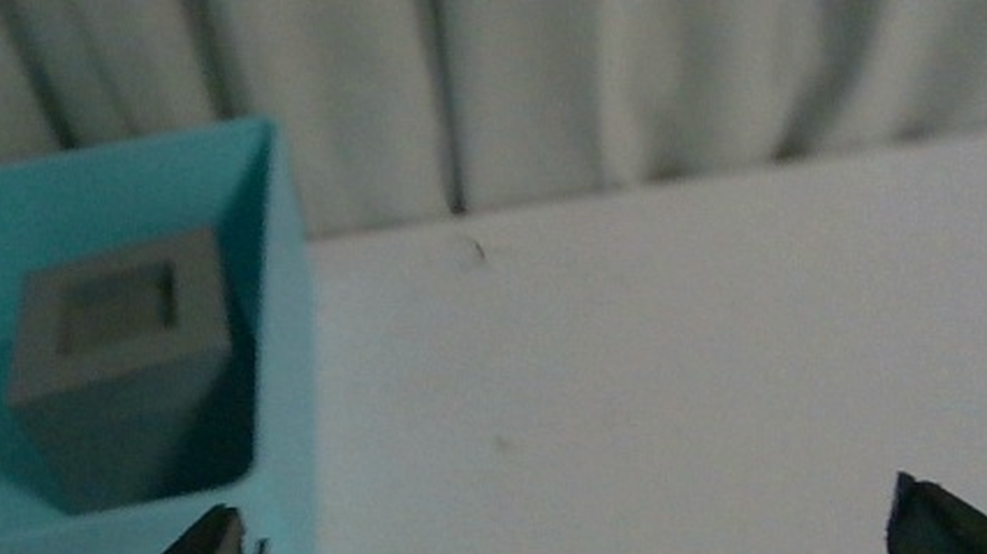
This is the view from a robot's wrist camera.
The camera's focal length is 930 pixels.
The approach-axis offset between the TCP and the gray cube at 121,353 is 23.9 centimeters.
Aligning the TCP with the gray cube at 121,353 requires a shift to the left.
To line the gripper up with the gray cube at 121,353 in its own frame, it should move 14.5 centimeters to the left and 13.4 centimeters down.
